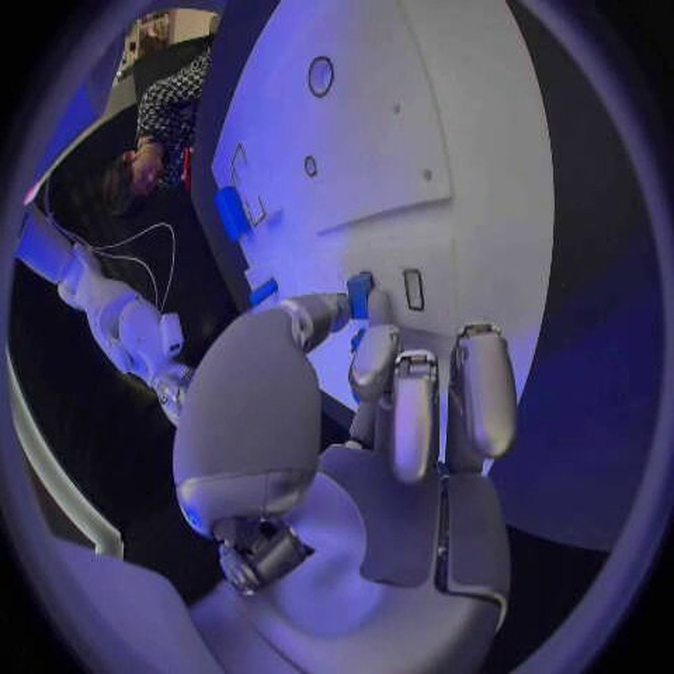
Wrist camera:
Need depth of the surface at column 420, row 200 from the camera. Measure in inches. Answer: approx. 3.3 in
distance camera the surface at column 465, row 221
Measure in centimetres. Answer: approx. 7.8 cm
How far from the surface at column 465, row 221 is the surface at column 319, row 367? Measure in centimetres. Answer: approx. 27.4 cm
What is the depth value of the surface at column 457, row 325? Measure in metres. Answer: approx. 0.106 m
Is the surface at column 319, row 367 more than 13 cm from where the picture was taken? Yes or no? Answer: yes
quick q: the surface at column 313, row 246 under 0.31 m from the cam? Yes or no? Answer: yes
